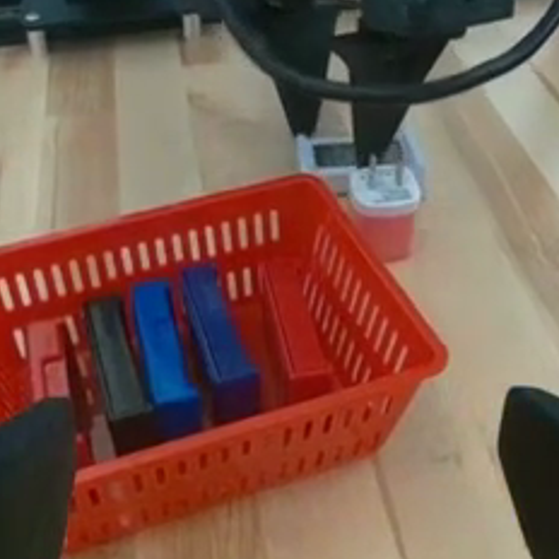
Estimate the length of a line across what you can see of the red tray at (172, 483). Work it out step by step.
Real size ≈ 11.4 cm
Edge pixels: (154, 209), (229, 500)
Size in the image = sqrt((229 - 154)^2 + (500 - 209)^2) = 301 px
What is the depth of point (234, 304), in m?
0.336
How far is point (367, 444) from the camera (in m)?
0.279
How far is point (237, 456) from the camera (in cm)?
24.8
